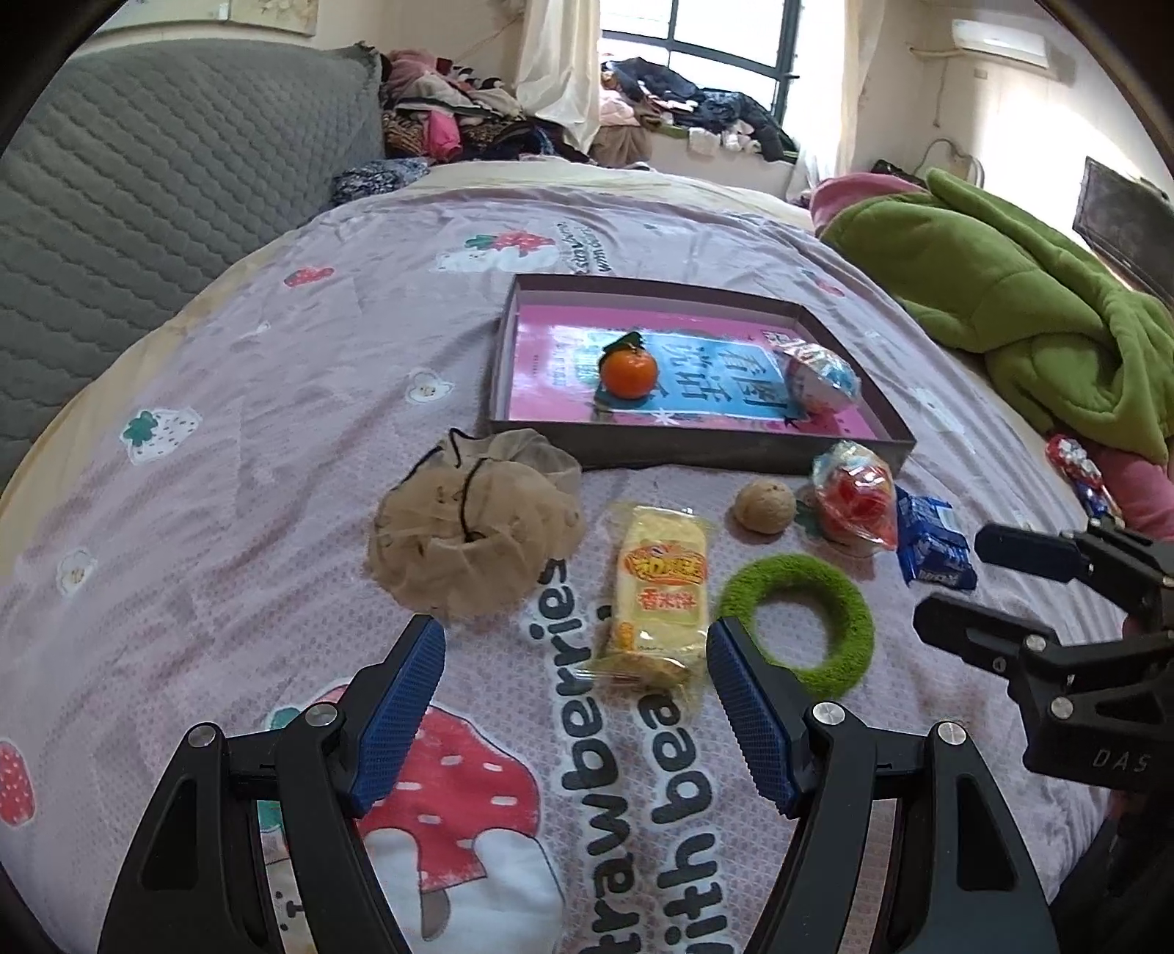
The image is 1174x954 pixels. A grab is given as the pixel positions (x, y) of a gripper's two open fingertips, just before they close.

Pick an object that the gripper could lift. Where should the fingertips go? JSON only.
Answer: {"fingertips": [[600, 344], [653, 412]]}

